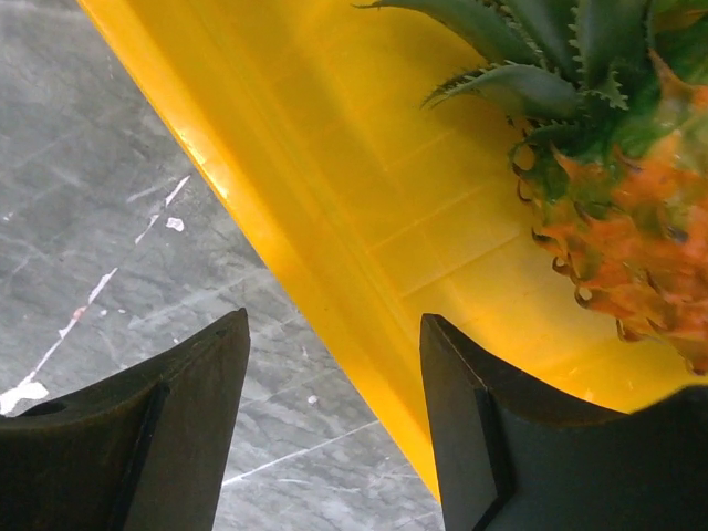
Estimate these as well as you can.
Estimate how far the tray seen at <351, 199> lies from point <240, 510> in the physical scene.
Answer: ~7.8 inches
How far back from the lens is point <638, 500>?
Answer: ~1.7 inches
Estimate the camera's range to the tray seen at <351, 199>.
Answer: ~8.2 inches
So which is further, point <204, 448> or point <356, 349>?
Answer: Point <356, 349>
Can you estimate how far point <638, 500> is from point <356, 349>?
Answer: ~4.9 inches
